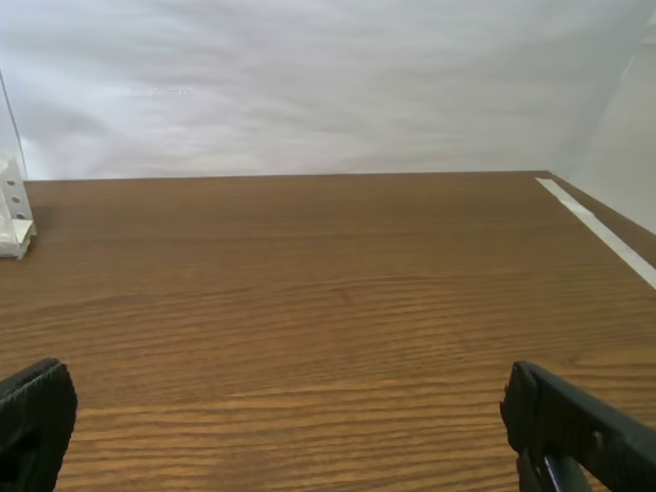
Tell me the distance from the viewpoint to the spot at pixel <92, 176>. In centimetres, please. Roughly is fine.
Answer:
57 cm.
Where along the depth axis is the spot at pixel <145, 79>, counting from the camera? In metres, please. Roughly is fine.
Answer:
0.53 m.
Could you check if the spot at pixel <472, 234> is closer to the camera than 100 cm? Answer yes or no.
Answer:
Yes.
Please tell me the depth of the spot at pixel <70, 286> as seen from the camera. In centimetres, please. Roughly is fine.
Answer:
39 cm.
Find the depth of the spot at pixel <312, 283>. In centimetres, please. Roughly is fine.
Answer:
43 cm.
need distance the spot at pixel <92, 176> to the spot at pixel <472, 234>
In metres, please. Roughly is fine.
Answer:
0.49 m.
